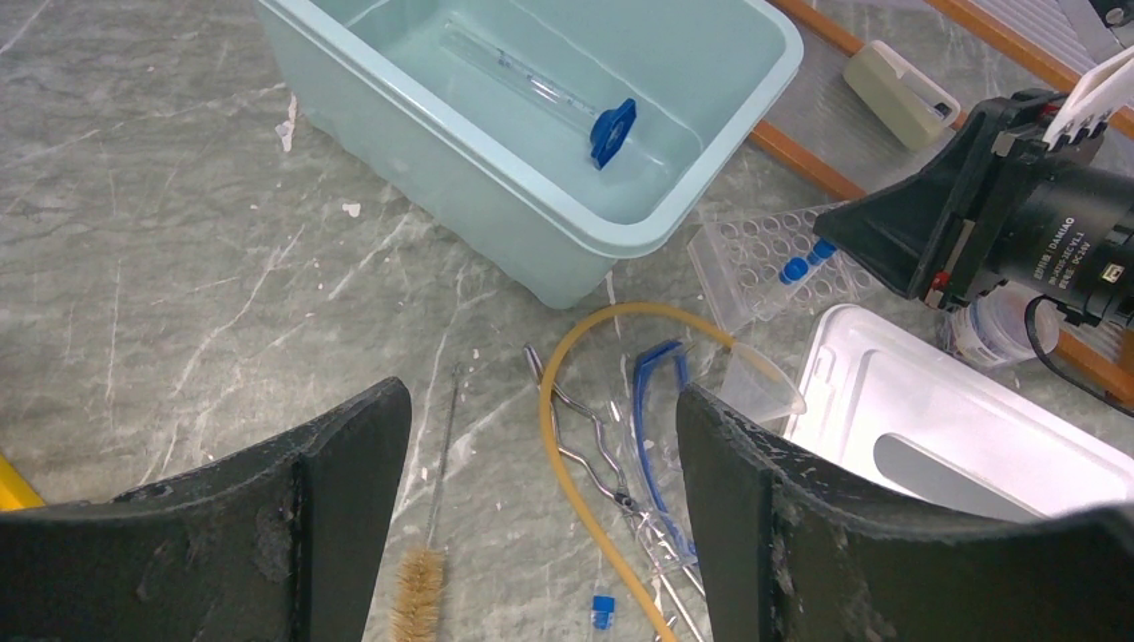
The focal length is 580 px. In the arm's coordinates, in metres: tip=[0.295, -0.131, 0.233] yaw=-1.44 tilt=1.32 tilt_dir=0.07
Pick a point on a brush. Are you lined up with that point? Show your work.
Brush: at (415, 614)
Where the gripper would land if it went straight down: (471, 503)
Gap right in the picture ≈ -0.026 m
Gap up in the picture ≈ -0.060 m
Picture right, in the arm's axes = (cos(yaw), sin(yaw)) = (cos(-1.44), sin(-1.44)) = (0.130, -0.991)
Picture up, in the arm's axes = (-sin(yaw), cos(yaw)) = (0.991, 0.130)
Move = gap right × picture right + gap up × picture up = -0.026 × (0.130, -0.991) + (-0.060) × (0.991, 0.130) = (-0.063, 0.018) m
Goal = tip + move = (0.295, -0.131) + (-0.063, 0.018) = (0.232, -0.113) m
Distance to move = √((-0.063)² + 0.018²) = 0.066 m
Lined up (within 0.02 m)? 0.066 ≥ 0.02, so no
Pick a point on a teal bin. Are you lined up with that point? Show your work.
Teal bin: at (478, 150)
Where the gripper would land if it went straight down: (471, 503)
Gap right in the picture ≈ -0.020 m
Gap up in the picture ≈ 0.138 m
Picture right, in the arm's axes = (cos(yaw), sin(yaw)) = (cos(-1.44), sin(-1.44)) = (0.130, -0.991)
Picture up, in the arm's axes = (-sin(yaw), cos(yaw)) = (0.991, 0.130)
Move = gap right × picture right + gap up × picture up = -0.020 × (0.130, -0.991) + 0.138 × (0.991, 0.130) = (0.134, 0.038) m
Goal = tip + move = (0.295, -0.131) + (0.134, 0.038) = (0.429, -0.093) m
Distance to move = √(0.134² + 0.038²) = 0.139 m
Lined up (within 0.02 m)? 0.139 ≥ 0.02, so no
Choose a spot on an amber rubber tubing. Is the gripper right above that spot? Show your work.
Amber rubber tubing: at (627, 308)
Where the gripper would land if it went straight down: (471, 503)
Gap right in the picture ≈ 0.098 m
Gap up in the picture ≈ 0.135 m
Picture right, in the arm's axes = (cos(yaw), sin(yaw)) = (cos(-1.44), sin(-1.44)) = (0.130, -0.991)
Picture up, in the arm's axes = (-sin(yaw), cos(yaw)) = (0.991, 0.130)
Move = gap right × picture right + gap up × picture up = 0.098 × (0.130, -0.991) + 0.135 × (0.991, 0.130) = (0.147, -0.080) m
Goal = tip + move = (0.295, -0.131) + (0.147, -0.080) = (0.442, -0.211) m
Distance to move = √(0.147² + (-0.080)²) = 0.167 m
Lined up (within 0.02 m)? 0.167 ≥ 0.02, so no
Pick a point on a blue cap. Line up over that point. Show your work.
Blue cap: at (615, 121)
Where the gripper would land if it went straight down: (471, 503)
Gap right in the picture ≈ 0.079 m
Gap up in the picture ≈ 0.264 m
Picture right, in the arm's axes = (cos(yaw), sin(yaw)) = (cos(-1.44), sin(-1.44)) = (0.130, -0.991)
Picture up, in the arm's axes = (-sin(yaw), cos(yaw)) = (0.991, 0.130)
Move = gap right × picture right + gap up × picture up = 0.079 × (0.130, -0.991) + 0.264 × (0.991, 0.130) = (0.272, -0.044) m
Goal = tip + move = (0.295, -0.131) + (0.272, -0.044) = (0.567, -0.175) m
Distance to move = √(0.272² + (-0.044)²) = 0.276 m
Lined up before the move (within 0.02 m)? 0.276 ≥ 0.02, so no
